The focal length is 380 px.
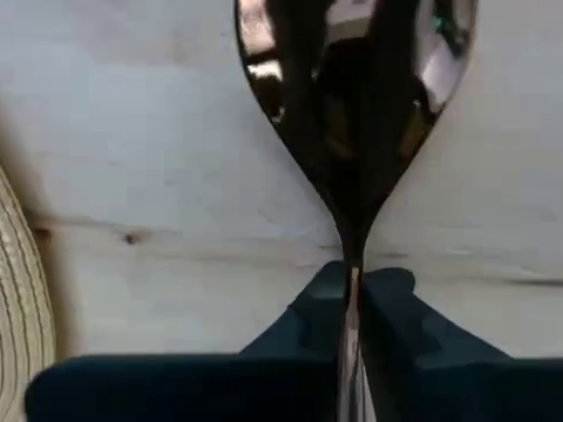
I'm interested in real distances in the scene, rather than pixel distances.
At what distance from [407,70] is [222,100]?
40 mm

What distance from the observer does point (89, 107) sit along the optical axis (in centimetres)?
9.2

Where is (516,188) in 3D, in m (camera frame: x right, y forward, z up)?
(0.055, 0.084, 0.005)

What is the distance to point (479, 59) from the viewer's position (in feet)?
0.240

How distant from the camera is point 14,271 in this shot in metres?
0.118

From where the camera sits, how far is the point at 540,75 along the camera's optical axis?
0.072 metres

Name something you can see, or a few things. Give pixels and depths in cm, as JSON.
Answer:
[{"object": "metal spoon", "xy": [357, 81], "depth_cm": 7.8}]

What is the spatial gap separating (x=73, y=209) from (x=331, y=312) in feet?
0.253

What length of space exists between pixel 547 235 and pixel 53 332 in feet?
0.495

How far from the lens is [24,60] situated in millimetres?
90

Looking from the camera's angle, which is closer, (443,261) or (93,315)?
(443,261)

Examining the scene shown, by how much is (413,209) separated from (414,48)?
1.46 inches

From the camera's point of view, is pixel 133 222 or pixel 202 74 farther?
pixel 133 222

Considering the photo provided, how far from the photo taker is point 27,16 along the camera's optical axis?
85 mm

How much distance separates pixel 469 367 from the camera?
41 mm

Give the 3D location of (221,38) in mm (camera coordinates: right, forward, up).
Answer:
(-12, 80, 36)

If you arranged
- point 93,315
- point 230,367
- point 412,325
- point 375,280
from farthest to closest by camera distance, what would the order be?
1. point 93,315
2. point 375,280
3. point 412,325
4. point 230,367

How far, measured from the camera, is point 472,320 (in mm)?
106
